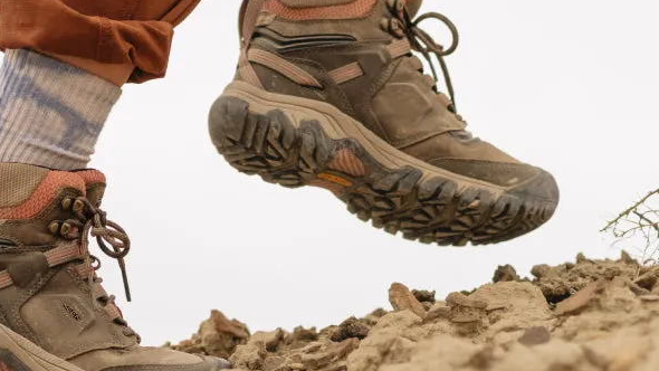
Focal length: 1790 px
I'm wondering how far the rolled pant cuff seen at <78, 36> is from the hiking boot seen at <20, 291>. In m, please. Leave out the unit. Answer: 0.2
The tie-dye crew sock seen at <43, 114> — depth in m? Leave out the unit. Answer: 1.3
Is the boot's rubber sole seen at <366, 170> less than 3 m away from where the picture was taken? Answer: Yes
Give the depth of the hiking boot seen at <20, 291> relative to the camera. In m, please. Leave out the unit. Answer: 1.4
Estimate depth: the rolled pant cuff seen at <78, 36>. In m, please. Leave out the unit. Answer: 1.3
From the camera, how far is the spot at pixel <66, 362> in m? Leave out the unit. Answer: 1.4
